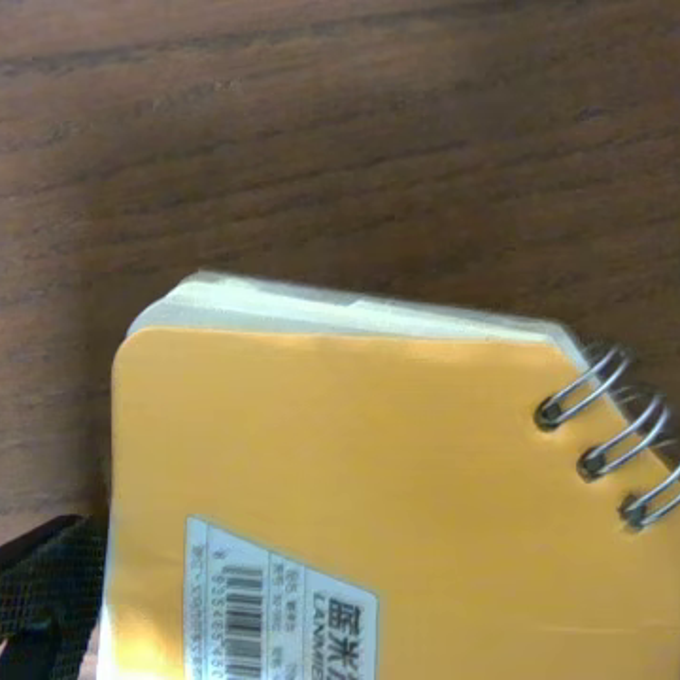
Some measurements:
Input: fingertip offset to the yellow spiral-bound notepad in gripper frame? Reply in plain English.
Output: 1 mm to the left, 21 mm up and 10 mm back in the gripper frame.
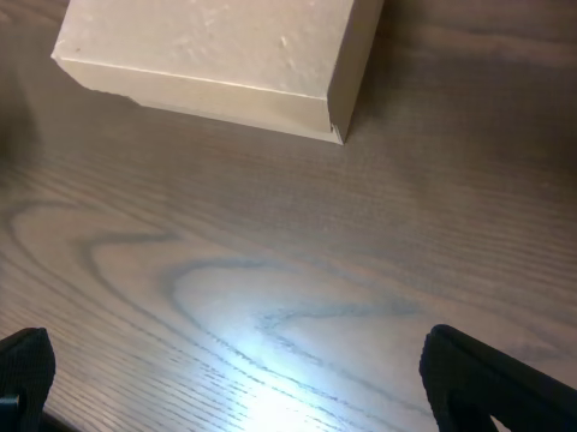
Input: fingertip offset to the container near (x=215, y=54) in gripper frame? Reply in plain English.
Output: 12 mm to the left, 62 mm up and 171 mm forward in the gripper frame.
